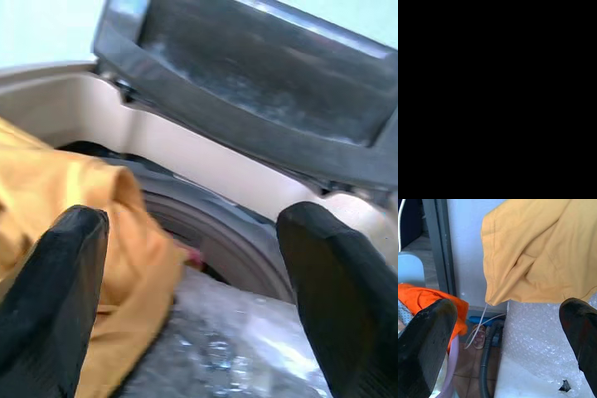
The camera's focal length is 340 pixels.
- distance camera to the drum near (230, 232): 513 mm.
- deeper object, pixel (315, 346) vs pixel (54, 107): Pixel (54, 107).
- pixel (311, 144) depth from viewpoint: 435 mm.
